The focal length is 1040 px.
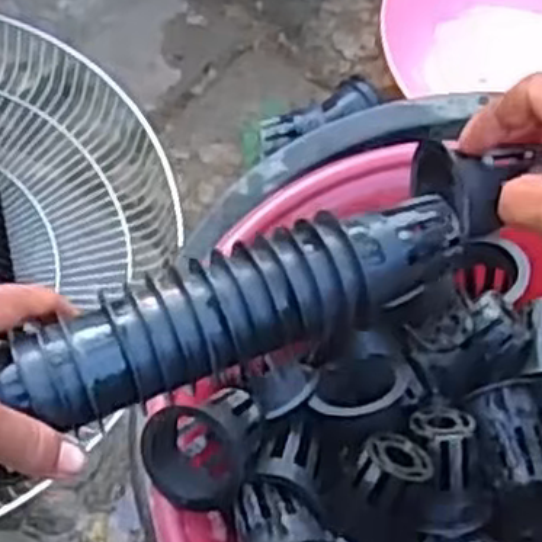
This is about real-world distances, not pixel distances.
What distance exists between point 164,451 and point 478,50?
0.57 meters

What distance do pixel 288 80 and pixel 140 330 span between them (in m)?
0.54

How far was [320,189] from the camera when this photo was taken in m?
0.57

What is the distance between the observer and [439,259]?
1.435 feet

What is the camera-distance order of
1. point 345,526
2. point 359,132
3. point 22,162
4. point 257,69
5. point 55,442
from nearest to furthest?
point 55,442, point 345,526, point 359,132, point 22,162, point 257,69

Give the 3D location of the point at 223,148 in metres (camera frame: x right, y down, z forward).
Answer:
(-0.040, -0.100, 0.858)

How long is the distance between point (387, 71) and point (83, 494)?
43.9 centimetres

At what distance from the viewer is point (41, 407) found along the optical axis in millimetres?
386

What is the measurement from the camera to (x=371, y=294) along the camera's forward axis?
419 mm

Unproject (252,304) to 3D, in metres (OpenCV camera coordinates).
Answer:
(-0.008, 0.013, 0.408)

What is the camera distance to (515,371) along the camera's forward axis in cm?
57.2

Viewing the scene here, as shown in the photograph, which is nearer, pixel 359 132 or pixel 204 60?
pixel 359 132

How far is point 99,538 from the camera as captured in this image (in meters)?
0.70

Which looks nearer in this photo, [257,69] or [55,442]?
[55,442]

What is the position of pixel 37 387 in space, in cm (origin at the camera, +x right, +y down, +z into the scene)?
(-8.8, 4.4, 38.8)

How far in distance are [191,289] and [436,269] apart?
10.6 cm

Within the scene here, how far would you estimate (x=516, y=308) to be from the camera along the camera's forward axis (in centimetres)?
58.9

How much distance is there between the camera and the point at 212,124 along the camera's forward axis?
0.87m

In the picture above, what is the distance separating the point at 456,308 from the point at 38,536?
33.1cm

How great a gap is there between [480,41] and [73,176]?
15.21 inches

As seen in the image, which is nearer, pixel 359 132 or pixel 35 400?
pixel 35 400

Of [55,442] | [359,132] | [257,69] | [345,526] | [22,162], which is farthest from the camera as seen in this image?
[257,69]

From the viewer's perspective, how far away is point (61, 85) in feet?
2.78
